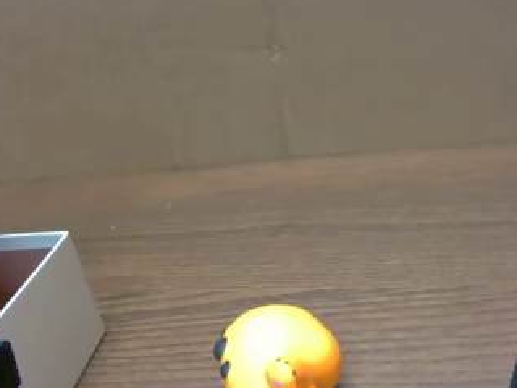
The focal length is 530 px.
[request] In the image, should the box at (5, 280) move up or down to reach the orange toy at (278, 350)?
[reply] Down
[request] is the orange toy at (278, 350) sitting to the right of the fingers? True or false?
[reply] True
[request] If the box at (5, 280) were picked up and set down at the orange toy at (278, 350), which way would it have moved across the image: left or right?
[reply] Right
[request] Does the gripper overshoot the box at (5, 280) with its fingertips when it advances 60 cm in its pointing direction? True or false?
[reply] True
